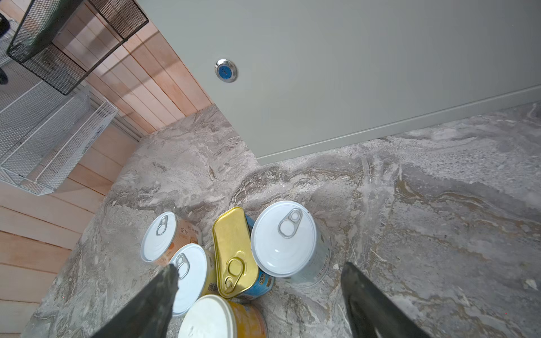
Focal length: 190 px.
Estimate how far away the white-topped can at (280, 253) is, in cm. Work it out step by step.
True span ≈ 7.1 cm
Opposite edges: (261, 269), (317, 225)
Span in the image = √((317 - 261)² + (269 - 225)²) = 71 px
Distance from the camera = focal length · true span / span in the image = 190 · 7.1 / 71 = 19.0 cm
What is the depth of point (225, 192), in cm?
37.2
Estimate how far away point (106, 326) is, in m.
0.061
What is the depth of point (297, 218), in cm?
20.4
